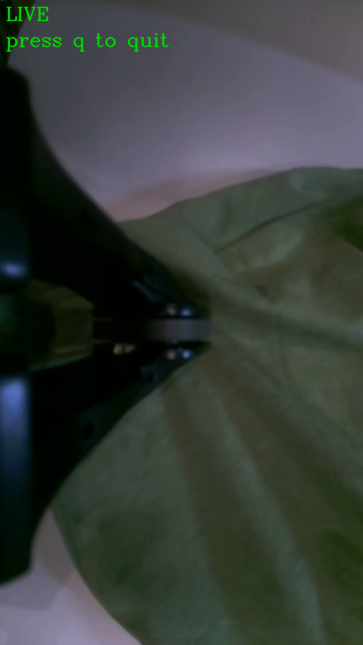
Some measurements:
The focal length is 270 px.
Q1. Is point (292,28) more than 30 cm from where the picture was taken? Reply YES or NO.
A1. NO

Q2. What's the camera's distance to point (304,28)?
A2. 15.3 cm

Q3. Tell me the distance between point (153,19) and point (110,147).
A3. 9.2 cm

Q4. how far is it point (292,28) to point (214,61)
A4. 5.5 cm

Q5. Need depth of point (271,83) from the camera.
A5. 13.9 cm

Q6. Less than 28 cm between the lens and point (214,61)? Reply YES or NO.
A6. YES

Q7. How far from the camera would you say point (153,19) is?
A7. 15.2 cm

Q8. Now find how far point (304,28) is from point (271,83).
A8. 5.3 cm

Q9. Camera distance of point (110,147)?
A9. 13.2 cm

